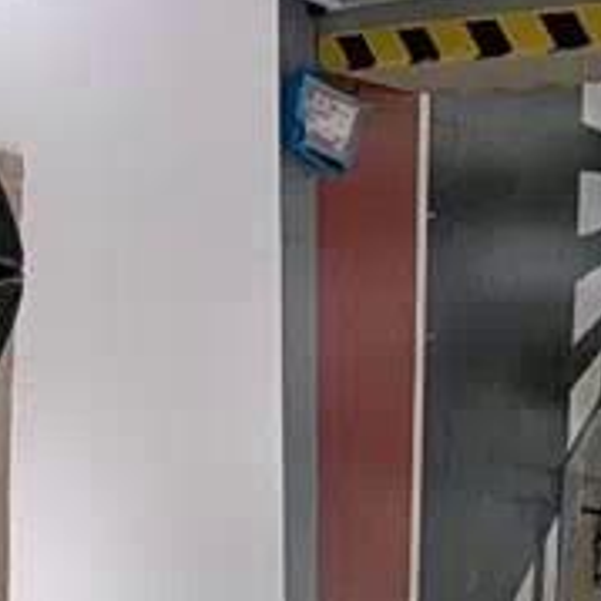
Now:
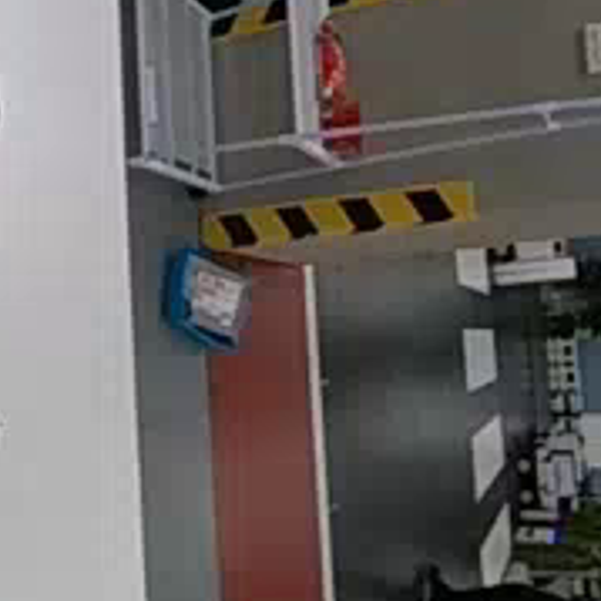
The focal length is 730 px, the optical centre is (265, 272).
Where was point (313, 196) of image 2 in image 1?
[439, 17]
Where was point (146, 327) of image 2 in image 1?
hidden
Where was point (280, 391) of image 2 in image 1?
[386, 220]
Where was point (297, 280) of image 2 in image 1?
[412, 108]
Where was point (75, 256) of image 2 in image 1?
[230, 47]
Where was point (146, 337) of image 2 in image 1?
hidden
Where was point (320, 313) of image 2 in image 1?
[433, 145]
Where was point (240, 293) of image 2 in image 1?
[354, 118]
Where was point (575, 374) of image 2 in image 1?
out of view
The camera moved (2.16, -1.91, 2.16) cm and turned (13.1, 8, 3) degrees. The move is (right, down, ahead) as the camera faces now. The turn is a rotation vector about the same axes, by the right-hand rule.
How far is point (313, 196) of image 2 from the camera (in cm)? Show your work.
Match in image 1: (439, 17)
Lens distortion: small
With the camera's turn undone = (439, 17) rotated by (-13.1, -8, -3) degrees = (319, 191)
Shift in x = 319 - 313 = 6 px, too small to triangulate
Depth by eye: about 202.7 cm
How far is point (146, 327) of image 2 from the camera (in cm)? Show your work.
Match in image 1: hidden, so can't triangulate
Depth by eye: about 187.6 cm
